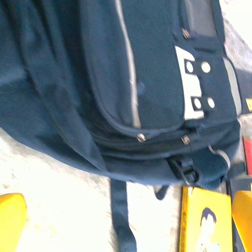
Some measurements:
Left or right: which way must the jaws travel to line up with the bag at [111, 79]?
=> left
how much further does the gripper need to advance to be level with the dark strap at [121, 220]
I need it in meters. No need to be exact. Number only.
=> 0.11
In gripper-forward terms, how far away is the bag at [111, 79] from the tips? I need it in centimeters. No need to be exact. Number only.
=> 13
